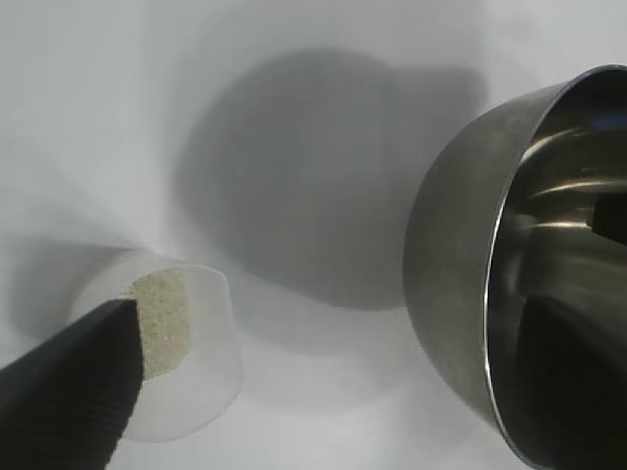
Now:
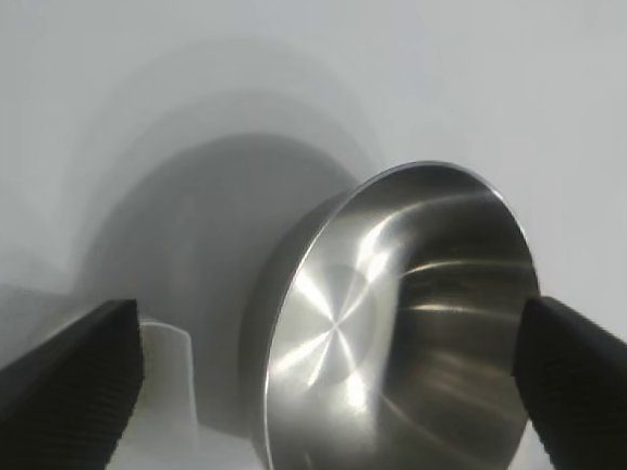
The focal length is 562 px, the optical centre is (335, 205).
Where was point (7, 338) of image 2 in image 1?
[47, 291]
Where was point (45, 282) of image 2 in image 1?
[78, 234]
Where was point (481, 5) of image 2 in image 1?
out of view
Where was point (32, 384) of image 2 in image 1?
on the gripper
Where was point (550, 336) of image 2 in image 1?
on the gripper
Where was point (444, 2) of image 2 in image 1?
out of view
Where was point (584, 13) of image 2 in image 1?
out of view
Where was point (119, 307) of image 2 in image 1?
on the gripper
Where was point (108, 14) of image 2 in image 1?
out of view
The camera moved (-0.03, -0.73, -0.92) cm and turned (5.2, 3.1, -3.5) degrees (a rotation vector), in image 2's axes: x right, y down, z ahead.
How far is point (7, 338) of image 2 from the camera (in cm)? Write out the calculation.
Same point in image 1: (47, 291)
Lens distortion: small
With the camera's turn undone = (47, 291) rotated by (-5.2, -3.1, 3.5) degrees = (-5, 328)
Disparity in x = -5 - 7 = -12 px
Pixels from centre = -5 - 335 = -340 px
Depth = (focal length * move right - pixels from centre * move ahead) / disparity = (562 * (-0.03) - (-340) * (-0.92)) / (-12) = (-16.86 - 312.8) / (-12) = -329.66 / (-12) = 27.5 cm
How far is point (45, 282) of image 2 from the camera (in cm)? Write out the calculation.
Same point in image 1: (78, 234)
Lens distortion: small
With the camera's turn undone = (78, 234) rotated by (-5.2, -3.1, 3.5) degrees = (35, 270)
Disparity in y = 270 - 282 = -12 px
Pixels from centre = 270 - 205 = 65 px
Depth = (focal length * move down - pixels from centre * move ahead) / disparity = (562 * (-0.73) - 65 * (-0.92)) / (-12) = (-410.26 - (-59.8)) / (-12) = -350.46 / (-12) = 29.2 cm
